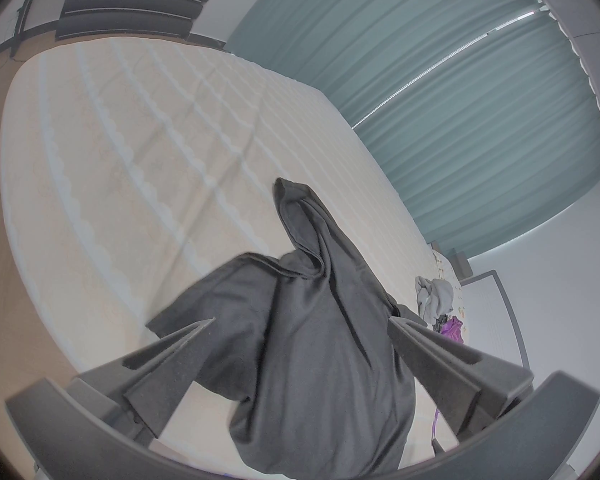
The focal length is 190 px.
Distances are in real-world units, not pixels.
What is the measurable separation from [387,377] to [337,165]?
1.850ft

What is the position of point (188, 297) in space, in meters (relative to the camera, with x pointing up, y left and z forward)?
(-0.051, 0.098, 0.146)

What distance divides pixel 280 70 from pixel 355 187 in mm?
1584

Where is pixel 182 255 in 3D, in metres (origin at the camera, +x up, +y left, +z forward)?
(-0.016, 0.116, 0.165)

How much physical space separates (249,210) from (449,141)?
164.6cm

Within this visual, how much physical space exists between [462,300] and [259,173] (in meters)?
1.734

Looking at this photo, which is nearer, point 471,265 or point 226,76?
point 226,76

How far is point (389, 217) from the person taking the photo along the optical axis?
735 mm

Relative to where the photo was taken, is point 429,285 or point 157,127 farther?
point 429,285

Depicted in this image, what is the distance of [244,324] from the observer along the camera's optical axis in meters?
0.174

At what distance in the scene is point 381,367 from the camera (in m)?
0.288

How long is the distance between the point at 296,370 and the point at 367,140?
5.340ft

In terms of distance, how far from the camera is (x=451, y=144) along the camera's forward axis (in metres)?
1.075

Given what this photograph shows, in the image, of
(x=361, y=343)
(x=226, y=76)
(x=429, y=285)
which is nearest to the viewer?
(x=361, y=343)

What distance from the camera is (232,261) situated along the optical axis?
18.9 centimetres

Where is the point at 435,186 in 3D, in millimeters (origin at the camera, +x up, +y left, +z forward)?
(444, -1145, 1308)

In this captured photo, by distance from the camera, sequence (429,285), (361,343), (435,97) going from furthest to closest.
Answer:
(435,97), (429,285), (361,343)

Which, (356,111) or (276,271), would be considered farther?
(356,111)

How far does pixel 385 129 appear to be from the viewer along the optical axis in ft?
4.103

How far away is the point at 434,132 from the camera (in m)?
1.096

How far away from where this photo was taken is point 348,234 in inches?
15.93

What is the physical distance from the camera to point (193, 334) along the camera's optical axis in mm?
75

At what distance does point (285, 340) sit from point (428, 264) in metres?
1.122
